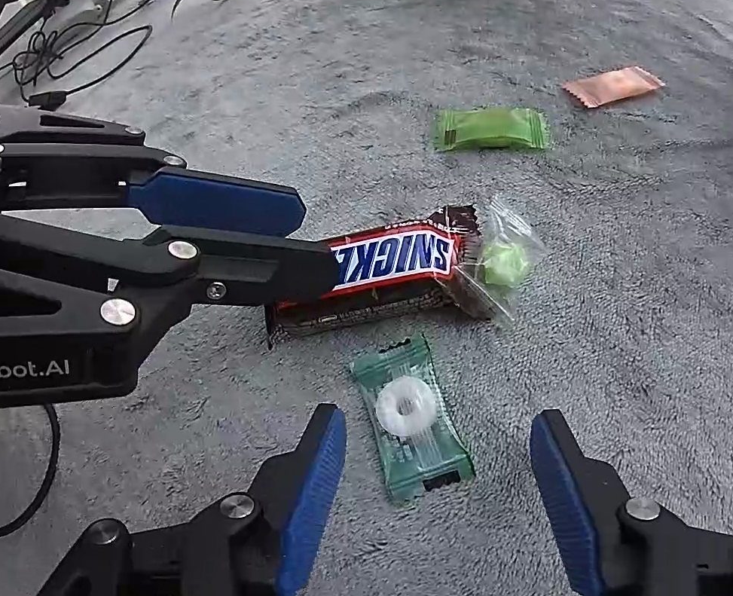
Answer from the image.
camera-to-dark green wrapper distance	13.2 cm
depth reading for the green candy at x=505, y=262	14.2 cm
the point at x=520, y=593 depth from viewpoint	10.4 cm
